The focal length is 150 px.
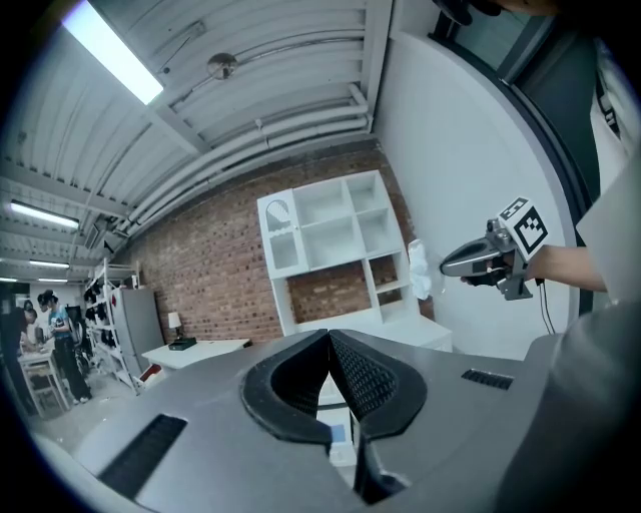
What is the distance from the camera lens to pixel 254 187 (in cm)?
151.6

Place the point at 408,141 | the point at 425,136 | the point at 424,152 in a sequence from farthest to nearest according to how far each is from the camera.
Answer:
the point at 408,141 > the point at 424,152 > the point at 425,136

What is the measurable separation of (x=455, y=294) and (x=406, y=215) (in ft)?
2.713

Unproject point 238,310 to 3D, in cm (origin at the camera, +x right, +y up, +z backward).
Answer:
(-89.7, -58.5, -139.1)

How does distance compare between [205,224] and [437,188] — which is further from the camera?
[205,224]

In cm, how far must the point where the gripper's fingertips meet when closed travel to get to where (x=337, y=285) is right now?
126.3

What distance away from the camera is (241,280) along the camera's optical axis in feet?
4.660

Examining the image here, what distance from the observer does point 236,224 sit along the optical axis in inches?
58.50

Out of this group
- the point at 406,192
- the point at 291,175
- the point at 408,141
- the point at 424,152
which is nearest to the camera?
the point at 424,152

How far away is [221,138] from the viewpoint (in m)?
1.296

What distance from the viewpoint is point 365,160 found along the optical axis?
1.449 m

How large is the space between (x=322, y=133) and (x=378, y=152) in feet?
2.112

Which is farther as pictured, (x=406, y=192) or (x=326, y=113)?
(x=406, y=192)

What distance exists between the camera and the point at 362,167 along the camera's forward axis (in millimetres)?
1442

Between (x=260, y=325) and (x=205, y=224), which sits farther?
(x=205, y=224)

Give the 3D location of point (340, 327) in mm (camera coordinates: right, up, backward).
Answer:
(116, -590, -1141)

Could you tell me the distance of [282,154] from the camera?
1.494 meters

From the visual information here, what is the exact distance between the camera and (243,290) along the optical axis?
140.8cm

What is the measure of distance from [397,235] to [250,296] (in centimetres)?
143.3

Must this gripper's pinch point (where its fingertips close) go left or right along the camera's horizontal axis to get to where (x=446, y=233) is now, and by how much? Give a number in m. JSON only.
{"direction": "right", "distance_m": 0.848}

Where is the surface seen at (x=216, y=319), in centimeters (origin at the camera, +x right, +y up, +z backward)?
(-121.1, -73.0, -140.0)

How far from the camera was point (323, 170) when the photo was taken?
147.0 centimetres

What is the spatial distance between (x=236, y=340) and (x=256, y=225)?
122.7 cm

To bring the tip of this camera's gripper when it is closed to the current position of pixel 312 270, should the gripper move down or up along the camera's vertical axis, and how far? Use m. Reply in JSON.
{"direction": "down", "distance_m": 0.063}

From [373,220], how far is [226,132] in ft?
6.126

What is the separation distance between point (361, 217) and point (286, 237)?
23.48 inches

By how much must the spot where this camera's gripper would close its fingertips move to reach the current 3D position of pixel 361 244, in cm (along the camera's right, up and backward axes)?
(24.5, 11.6, -94.9)
